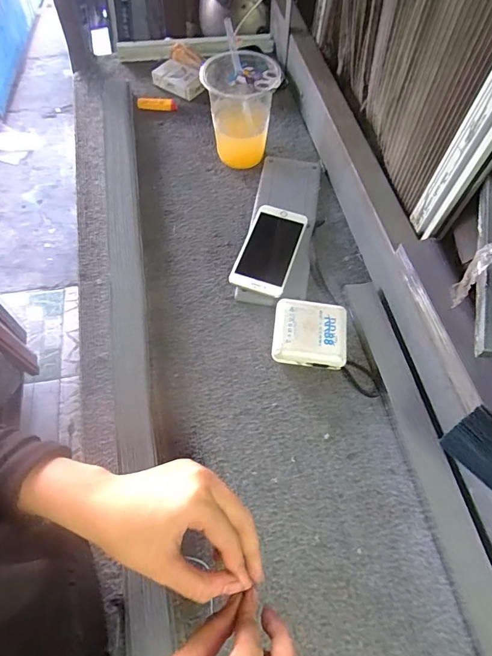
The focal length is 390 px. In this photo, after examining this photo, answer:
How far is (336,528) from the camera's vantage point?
1.378 ft

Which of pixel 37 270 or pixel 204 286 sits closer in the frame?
pixel 204 286

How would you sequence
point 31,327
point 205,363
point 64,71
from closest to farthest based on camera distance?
point 205,363 → point 31,327 → point 64,71

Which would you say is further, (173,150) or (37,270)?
(37,270)

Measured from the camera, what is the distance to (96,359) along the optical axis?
0.500 metres

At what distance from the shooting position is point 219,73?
0.580m

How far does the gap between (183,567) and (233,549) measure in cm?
3.7

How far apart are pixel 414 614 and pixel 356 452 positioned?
158mm

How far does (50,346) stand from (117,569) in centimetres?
127.1

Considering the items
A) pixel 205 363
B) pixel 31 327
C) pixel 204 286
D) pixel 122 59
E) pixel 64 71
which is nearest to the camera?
pixel 205 363

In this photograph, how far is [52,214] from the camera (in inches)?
70.99

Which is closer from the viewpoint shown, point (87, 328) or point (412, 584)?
point (412, 584)

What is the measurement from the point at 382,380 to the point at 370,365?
2.4 cm

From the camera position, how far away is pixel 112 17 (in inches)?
53.67

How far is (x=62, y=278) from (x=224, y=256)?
1284 mm

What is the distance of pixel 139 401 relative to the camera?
1.532ft

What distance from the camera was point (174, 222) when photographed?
61.1 centimetres

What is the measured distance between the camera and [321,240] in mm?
602

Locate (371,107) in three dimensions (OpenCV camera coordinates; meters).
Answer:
(0.189, -0.332, 0.593)

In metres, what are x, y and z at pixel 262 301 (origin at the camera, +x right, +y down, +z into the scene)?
(0.023, -0.036, 0.541)

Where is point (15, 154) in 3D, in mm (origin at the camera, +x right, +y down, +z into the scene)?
(-1128, -848, 1924)

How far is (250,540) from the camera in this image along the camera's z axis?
295 millimetres

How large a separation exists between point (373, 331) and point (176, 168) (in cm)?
42.7
